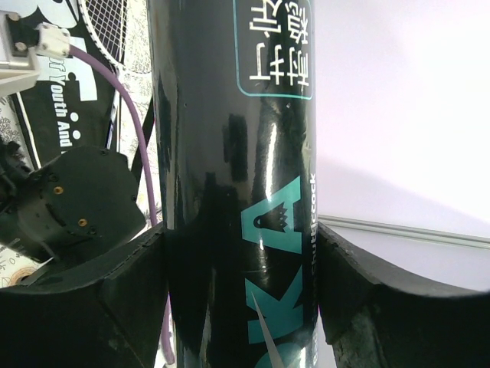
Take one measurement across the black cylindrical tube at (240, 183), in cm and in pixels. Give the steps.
Actual size: about 5.7 cm
Edges: (160, 185), (315, 182)
Size in pixels = sqrt((315 - 160)^2 + (185 - 182)^2) = 155 px
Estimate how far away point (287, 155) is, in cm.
10.0
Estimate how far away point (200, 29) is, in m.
0.090
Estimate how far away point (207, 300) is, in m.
0.103
